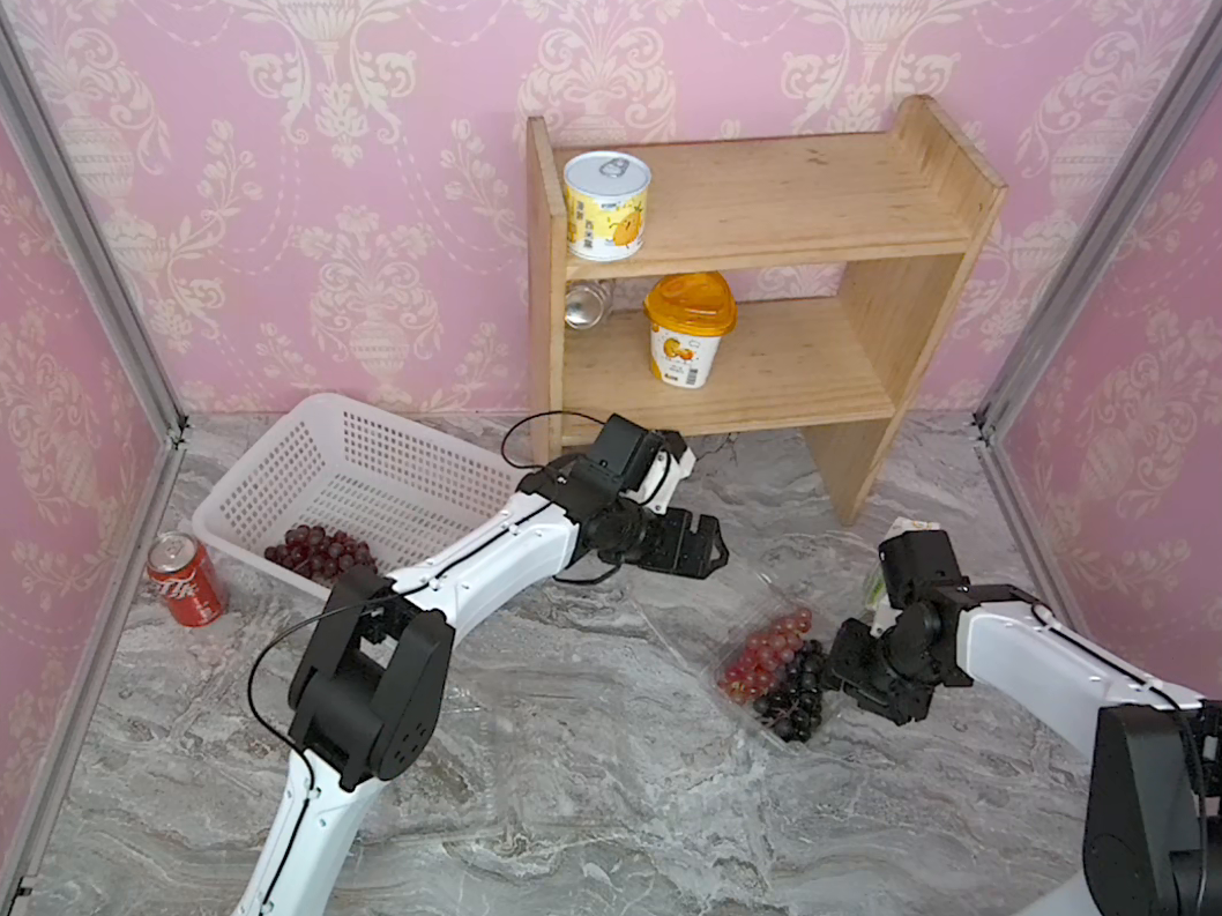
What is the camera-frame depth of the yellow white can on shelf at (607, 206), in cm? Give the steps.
True size ≈ 9.8 cm
Edge pixels: (607, 149), (607, 263)
Size in the image = 263 - 149 = 114 px
Focal length ≈ 860 px
Distance = focal length × true size / size in the image = 860 × 9.8 / 114 = 73.9 cm
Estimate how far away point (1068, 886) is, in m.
0.55
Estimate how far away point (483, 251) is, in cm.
104.8
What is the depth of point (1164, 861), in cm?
45.2
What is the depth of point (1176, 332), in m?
0.93
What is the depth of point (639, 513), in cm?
84.8
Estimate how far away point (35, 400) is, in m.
0.95
